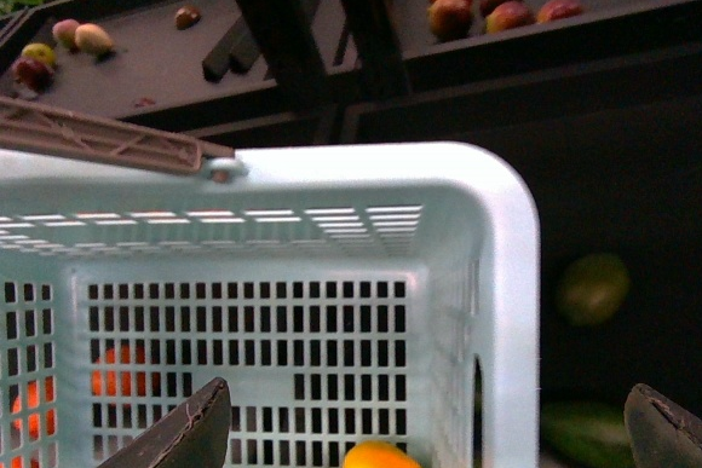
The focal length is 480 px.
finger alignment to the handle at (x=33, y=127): Left: 11.2 cm, up: 4.1 cm
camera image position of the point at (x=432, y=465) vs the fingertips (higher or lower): Lower
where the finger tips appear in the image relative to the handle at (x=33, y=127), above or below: Below
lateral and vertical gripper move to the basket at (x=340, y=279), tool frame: Left: 4.8 cm, down: 12.2 cm
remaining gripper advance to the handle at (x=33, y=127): 6.9 cm
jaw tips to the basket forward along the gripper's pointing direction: 27.4 cm
